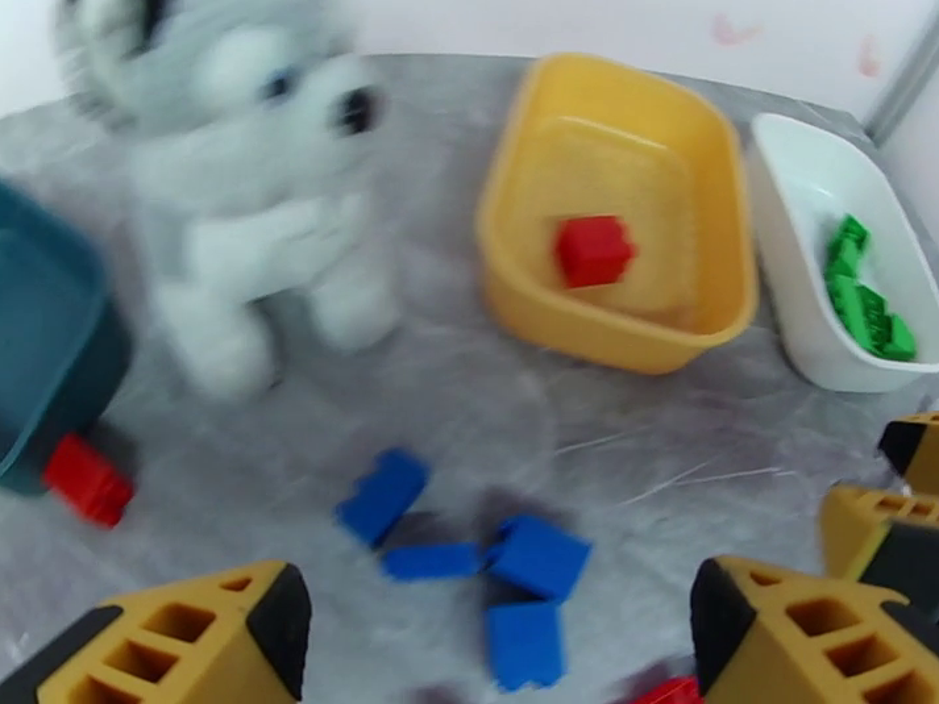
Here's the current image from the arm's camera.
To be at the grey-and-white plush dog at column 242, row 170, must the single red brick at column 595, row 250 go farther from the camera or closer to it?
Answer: closer
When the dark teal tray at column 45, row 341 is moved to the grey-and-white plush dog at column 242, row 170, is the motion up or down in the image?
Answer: up
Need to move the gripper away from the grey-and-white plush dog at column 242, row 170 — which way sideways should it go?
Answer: right
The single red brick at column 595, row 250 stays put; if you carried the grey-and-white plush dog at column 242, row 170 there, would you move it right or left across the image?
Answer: right
